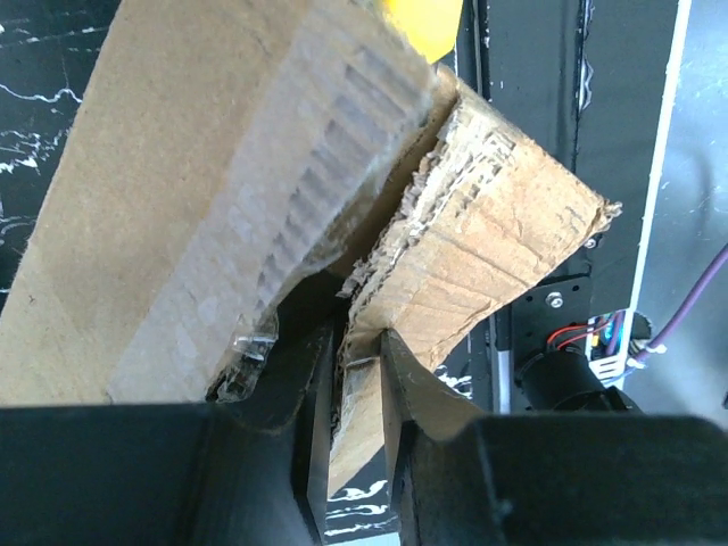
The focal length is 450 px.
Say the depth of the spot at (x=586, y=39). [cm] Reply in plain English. From the lens, the spot at (x=586, y=39) is about 27.5 centimeters away.
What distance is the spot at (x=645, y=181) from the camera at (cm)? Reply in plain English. The distance from the camera to the spot at (x=645, y=181) is 33.2 centimeters.
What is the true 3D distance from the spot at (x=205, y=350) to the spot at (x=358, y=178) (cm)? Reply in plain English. The spot at (x=358, y=178) lies at a distance from the spot at (x=205, y=350) of about 5.1 centimeters.
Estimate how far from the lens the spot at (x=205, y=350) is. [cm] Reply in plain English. From the viewpoint of this photo, the spot at (x=205, y=350) is 9.3 centimeters away.
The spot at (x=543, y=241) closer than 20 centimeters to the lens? Yes.
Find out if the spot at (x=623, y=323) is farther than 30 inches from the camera No.
